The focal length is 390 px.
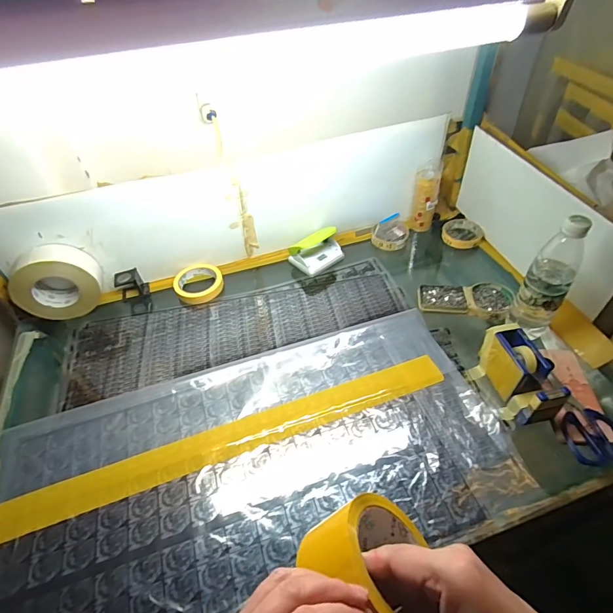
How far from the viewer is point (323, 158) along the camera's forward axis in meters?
0.86

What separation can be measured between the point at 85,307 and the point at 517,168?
34.30 inches

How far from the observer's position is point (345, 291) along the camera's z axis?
2.619ft

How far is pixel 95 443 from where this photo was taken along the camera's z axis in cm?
59.1

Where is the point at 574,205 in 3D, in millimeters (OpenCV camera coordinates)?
(435, -165, 636)

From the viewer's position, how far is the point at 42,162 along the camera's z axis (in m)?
0.76

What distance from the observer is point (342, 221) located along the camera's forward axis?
0.92 metres

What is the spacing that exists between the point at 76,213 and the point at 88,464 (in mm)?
428

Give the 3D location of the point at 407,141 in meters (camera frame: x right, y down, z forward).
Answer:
(0.219, -0.358, 0.847)

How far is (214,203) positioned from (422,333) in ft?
1.54

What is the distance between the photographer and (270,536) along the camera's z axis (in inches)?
19.34

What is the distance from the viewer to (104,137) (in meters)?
0.84

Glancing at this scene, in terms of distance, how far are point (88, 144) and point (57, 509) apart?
0.69m

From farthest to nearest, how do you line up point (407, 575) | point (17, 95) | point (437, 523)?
point (17, 95) > point (437, 523) > point (407, 575)

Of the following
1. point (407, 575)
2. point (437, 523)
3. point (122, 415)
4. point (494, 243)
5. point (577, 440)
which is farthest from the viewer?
point (494, 243)

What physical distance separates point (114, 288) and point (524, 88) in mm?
1025

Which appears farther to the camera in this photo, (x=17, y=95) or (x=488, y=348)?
(x=17, y=95)

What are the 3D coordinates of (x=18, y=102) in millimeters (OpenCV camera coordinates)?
(-519, -367, 704)

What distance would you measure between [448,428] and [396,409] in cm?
7.8

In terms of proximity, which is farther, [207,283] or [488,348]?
[207,283]

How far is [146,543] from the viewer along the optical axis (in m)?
0.49

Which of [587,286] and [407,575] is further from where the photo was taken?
[587,286]

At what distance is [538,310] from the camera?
631mm
